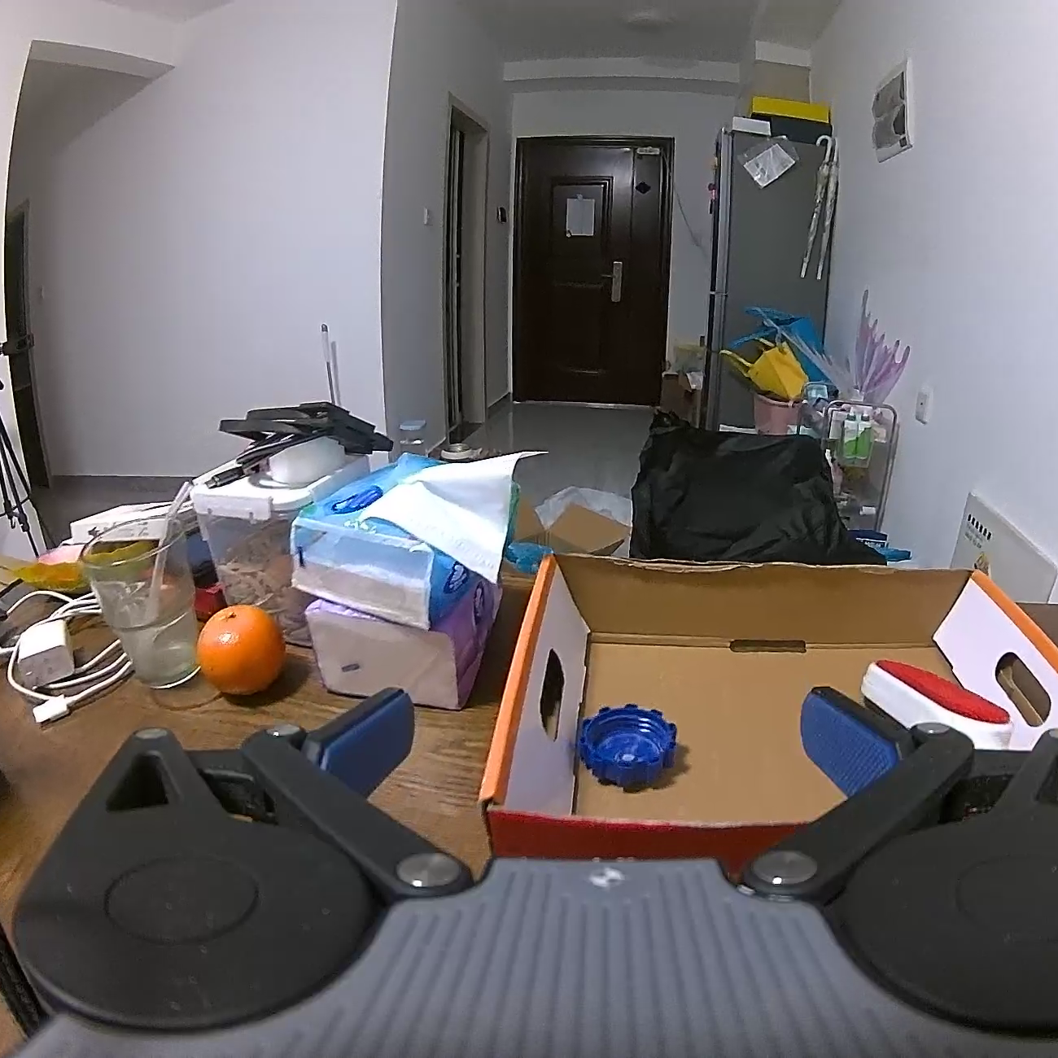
The side of the image the open cardboard box at (x=743, y=587) must move toward to reach the straw at (x=163, y=553) is the left.
If the food container at (x=247, y=530) were picked up and set down at the open cardboard box at (x=743, y=587), it would have traveled across the image to the right.
Compared with the food container at (x=247, y=530), the blue ridged cap at (x=629, y=745) sits to the right in the photo.
The vertical direction in the picture that takes the food container at (x=247, y=530) to the blue ridged cap at (x=629, y=745) is down.
